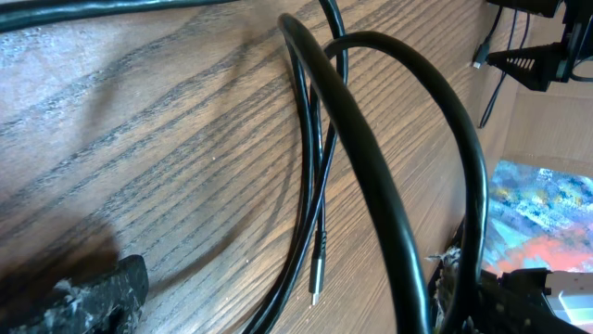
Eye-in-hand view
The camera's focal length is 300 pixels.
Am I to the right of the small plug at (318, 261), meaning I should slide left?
no
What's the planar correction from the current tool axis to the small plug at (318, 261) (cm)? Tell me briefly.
Shift 1 centimeter right and 6 centimeters down.
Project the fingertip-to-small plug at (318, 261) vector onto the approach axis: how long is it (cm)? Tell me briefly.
7 centimeters ahead.
